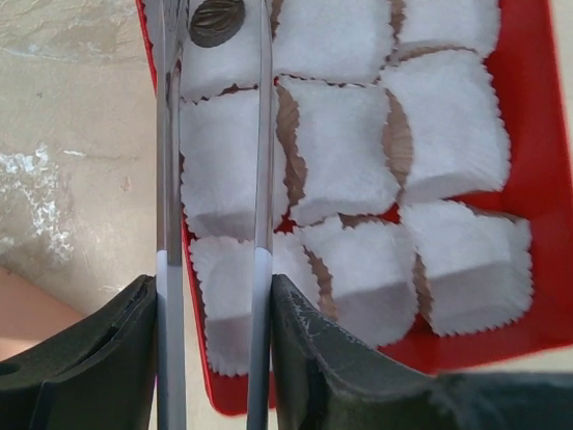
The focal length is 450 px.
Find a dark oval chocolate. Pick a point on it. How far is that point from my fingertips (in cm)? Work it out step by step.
Where the fingertips would meet: at (215, 284), depth ≈ 14.8 cm
Dark oval chocolate: at (218, 17), depth ≈ 24.9 cm
Forward = object depth − fingertip depth = 24.9 − 14.8 = 10.1 cm
Right of the fingertips ≈ -0.4 cm
Down from the fingertips ≈ -13.2 cm
Straight-line distance = √(forward² + right² + down²) = √(10.1² + (-0.4)² + (-13.2)²) = 16.6 cm
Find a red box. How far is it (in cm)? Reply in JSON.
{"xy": [536, 196], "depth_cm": 24.6}
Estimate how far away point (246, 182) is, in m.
0.253
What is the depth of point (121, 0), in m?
0.261
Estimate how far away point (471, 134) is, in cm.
26.6
